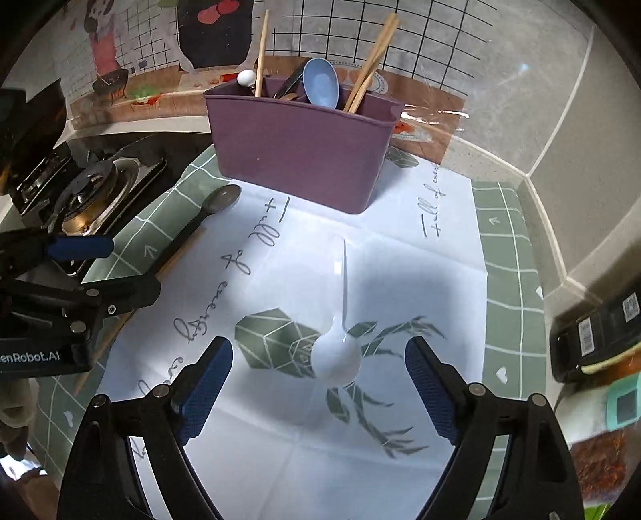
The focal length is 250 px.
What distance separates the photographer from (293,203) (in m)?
0.244

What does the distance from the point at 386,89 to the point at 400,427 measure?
384 mm

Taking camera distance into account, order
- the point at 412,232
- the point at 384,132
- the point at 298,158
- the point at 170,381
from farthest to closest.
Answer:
1. the point at 412,232
2. the point at 298,158
3. the point at 384,132
4. the point at 170,381

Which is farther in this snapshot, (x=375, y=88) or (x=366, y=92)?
(x=375, y=88)

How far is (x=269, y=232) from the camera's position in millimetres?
224

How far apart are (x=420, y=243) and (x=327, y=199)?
4.10 inches

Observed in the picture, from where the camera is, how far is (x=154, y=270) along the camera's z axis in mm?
189

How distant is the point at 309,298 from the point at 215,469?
151 mm

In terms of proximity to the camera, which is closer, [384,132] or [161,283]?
[384,132]

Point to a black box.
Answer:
[597,336]

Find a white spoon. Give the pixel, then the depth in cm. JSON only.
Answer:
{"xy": [337, 354], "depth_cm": 16.7}

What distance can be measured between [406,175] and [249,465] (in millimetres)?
348

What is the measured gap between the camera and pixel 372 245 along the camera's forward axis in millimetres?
225

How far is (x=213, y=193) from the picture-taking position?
0.241m

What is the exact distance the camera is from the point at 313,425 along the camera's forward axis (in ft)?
0.462

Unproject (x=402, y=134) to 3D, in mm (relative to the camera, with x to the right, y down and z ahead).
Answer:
(120, -199, 302)

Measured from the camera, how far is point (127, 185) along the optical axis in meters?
0.245

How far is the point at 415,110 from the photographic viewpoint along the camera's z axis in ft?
0.891

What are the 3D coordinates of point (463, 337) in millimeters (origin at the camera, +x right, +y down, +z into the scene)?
(125, 57, 183)
